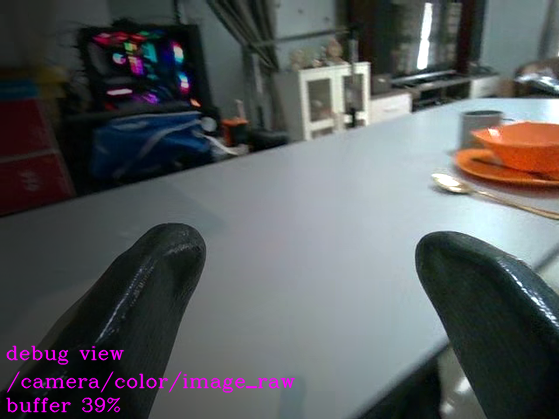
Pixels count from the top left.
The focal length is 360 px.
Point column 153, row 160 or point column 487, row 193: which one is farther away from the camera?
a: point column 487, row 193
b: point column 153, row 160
b
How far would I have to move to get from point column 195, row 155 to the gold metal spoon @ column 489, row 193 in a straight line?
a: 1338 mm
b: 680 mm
b
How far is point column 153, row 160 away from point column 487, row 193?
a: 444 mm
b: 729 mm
b
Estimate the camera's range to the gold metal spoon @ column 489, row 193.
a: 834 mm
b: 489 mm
b
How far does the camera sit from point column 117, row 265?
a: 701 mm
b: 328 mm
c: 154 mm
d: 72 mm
d
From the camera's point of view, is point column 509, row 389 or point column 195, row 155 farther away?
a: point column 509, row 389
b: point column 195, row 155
b
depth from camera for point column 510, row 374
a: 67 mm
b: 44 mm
a
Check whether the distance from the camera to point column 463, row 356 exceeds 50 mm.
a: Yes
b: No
a
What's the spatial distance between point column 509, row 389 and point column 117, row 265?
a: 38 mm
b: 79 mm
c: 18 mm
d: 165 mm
b
